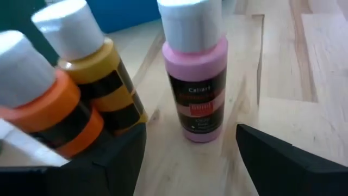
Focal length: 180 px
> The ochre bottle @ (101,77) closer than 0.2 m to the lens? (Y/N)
Y.
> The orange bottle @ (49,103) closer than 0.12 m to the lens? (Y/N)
Y.
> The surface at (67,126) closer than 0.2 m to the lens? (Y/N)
Y.
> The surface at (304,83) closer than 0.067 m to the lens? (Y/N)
N.
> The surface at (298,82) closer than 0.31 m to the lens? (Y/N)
Y.
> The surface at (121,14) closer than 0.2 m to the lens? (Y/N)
N.
